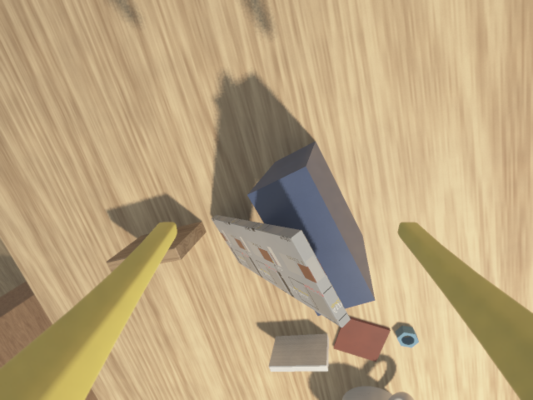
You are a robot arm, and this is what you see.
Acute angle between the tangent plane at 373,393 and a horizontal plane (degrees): 85
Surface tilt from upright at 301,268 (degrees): 42
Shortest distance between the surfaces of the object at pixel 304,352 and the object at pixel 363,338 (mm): 8
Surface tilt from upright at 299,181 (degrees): 90
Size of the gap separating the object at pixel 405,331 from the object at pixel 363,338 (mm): 6
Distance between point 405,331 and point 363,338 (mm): 47
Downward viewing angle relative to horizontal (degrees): 66
